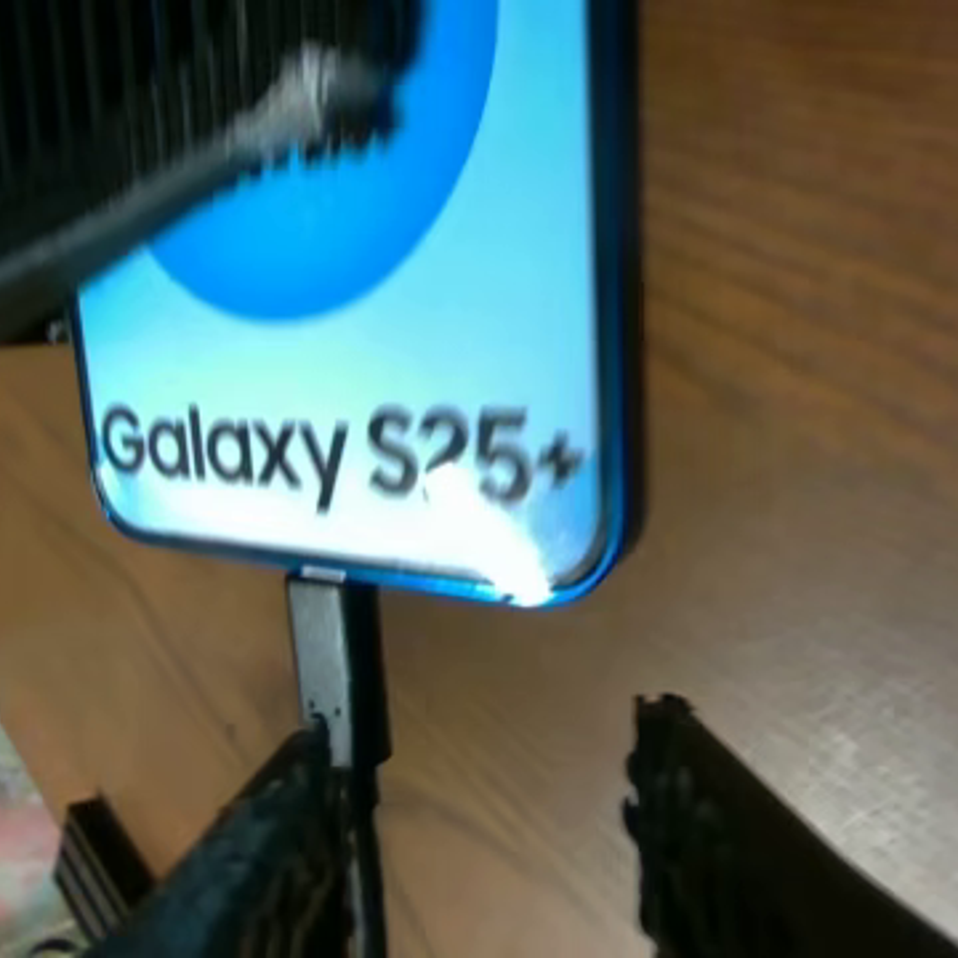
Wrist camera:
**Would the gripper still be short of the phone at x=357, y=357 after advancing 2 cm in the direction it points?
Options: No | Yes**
No

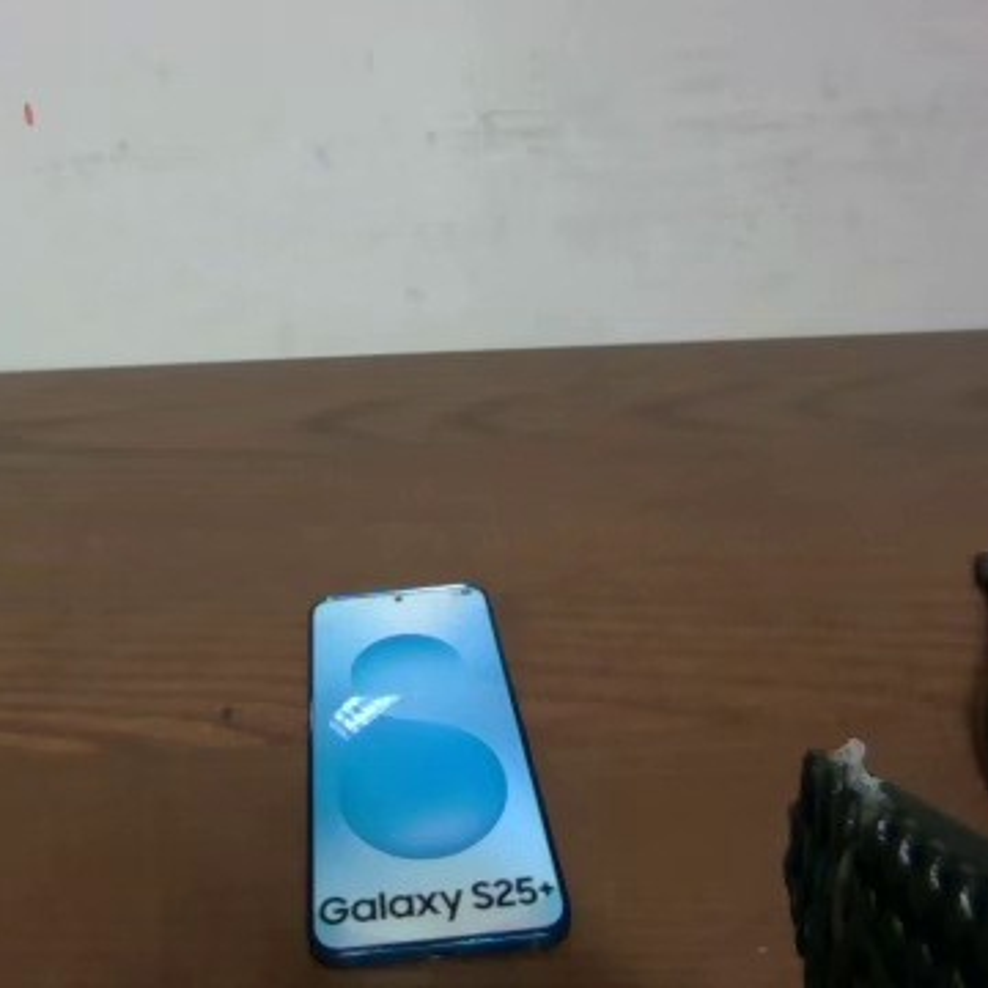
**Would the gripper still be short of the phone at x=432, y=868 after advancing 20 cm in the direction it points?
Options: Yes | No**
No

